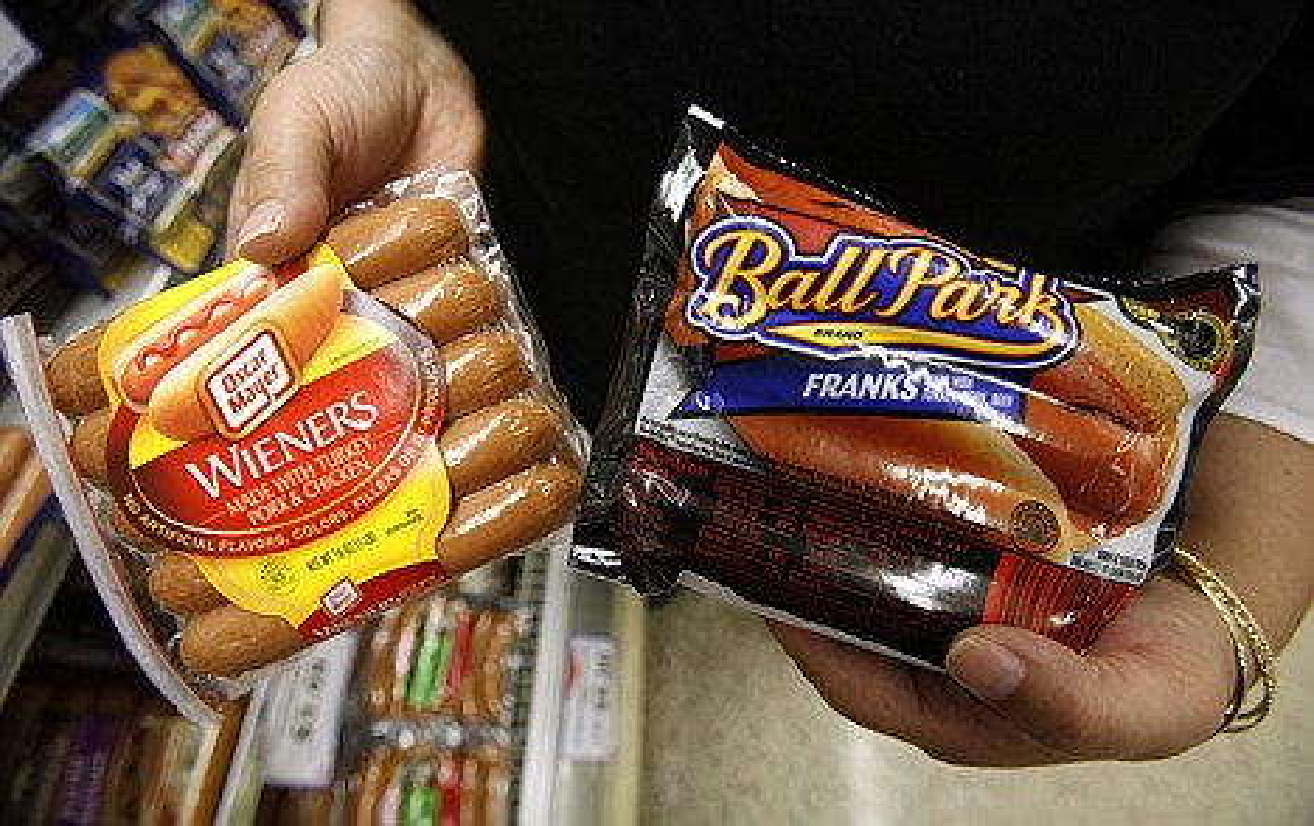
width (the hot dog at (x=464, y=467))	1.9cm.
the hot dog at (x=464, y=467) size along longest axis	13.7cm.
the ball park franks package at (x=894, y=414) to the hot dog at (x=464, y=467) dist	13.2cm.
